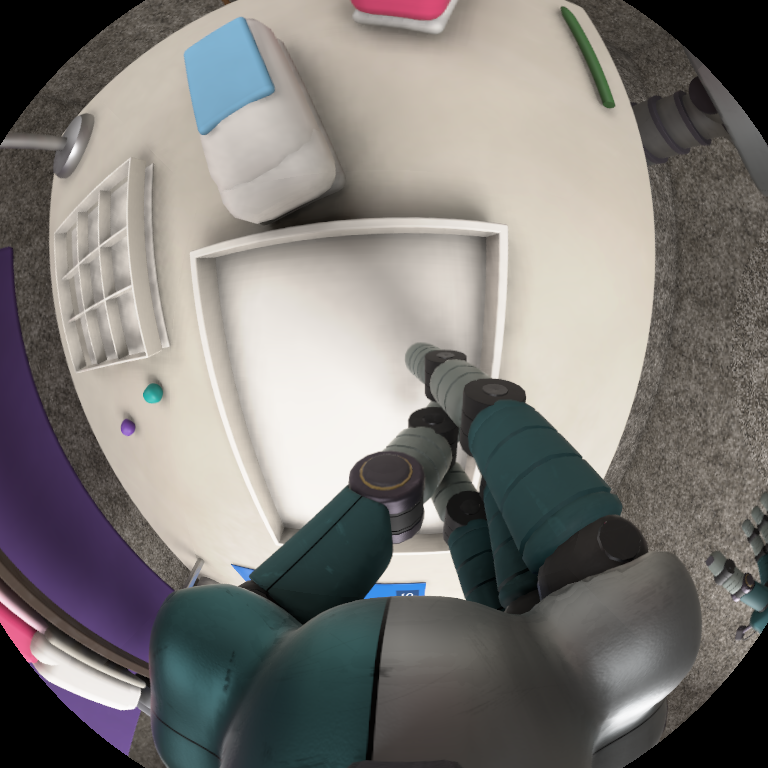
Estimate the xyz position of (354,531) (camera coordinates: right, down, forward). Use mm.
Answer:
(-11, 53, 88)

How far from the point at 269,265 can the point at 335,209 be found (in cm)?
7.5

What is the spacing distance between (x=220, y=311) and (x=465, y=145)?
27.2 cm

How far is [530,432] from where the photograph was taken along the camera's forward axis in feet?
0.26

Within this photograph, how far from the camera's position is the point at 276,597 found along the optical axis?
0.202 ft

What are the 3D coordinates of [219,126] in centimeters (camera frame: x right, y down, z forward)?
(-10.3, -16.1, 9.2)

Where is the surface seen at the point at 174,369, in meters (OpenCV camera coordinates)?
(-0.252, -0.017, 0.260)

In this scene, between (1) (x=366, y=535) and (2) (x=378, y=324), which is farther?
(2) (x=378, y=324)

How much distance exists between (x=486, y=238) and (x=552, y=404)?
18.8 cm

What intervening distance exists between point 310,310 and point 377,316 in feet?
0.19

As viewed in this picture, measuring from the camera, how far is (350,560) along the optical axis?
3.14 inches

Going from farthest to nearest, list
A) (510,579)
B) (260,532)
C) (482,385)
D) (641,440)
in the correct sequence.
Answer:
(641,440) → (260,532) → (482,385) → (510,579)

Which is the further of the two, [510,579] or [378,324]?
[378,324]

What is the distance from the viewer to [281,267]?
210 millimetres

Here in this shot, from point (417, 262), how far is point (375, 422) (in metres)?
0.15

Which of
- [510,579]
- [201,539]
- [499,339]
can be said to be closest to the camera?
[510,579]

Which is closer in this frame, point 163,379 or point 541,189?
point 541,189

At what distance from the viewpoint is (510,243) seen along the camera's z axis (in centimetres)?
20.0

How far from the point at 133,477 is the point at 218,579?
37.8 cm

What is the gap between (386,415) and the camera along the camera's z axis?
265 millimetres

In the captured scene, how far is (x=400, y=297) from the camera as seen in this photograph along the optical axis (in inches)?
8.63

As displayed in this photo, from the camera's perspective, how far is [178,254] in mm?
206

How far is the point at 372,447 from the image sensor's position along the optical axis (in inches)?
11.08
